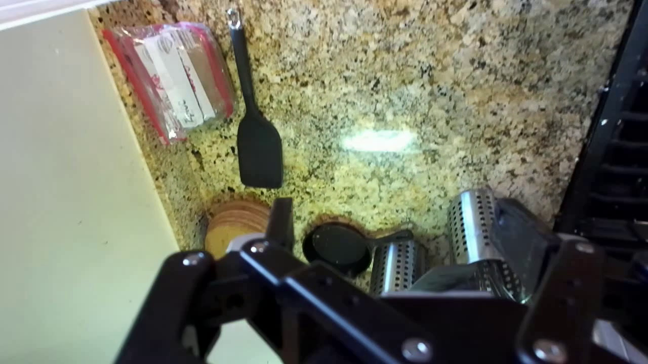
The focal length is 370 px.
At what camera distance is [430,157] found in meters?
0.72

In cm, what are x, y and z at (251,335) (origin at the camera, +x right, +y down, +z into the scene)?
(-16.4, 33.6, 81.3)

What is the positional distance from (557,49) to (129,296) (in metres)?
0.86

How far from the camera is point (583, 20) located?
1.741 feet

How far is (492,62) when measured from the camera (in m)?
0.59

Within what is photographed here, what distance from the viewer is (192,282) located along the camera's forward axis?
98mm

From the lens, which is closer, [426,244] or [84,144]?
[84,144]

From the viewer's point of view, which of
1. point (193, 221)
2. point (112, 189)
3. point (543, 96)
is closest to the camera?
point (543, 96)

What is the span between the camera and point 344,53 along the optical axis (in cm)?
63.6

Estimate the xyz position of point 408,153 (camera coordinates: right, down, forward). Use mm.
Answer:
(161, -57, 724)

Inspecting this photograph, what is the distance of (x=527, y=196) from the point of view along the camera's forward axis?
2.361 ft

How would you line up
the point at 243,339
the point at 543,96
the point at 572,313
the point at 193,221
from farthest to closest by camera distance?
the point at 193,221 > the point at 243,339 > the point at 543,96 > the point at 572,313

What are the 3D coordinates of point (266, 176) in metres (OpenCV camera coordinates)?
(-0.135, -0.015, 0.834)

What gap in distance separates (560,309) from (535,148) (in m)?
0.67

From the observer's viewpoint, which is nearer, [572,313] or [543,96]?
[572,313]

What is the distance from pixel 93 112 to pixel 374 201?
559 millimetres

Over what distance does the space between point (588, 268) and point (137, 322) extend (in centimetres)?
11.8

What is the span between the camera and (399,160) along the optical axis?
2.424 feet

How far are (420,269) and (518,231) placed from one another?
69.3cm

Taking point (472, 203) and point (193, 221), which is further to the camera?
point (193, 221)

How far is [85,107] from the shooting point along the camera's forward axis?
622mm

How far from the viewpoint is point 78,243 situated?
0.60 metres

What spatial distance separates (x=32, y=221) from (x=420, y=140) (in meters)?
0.64
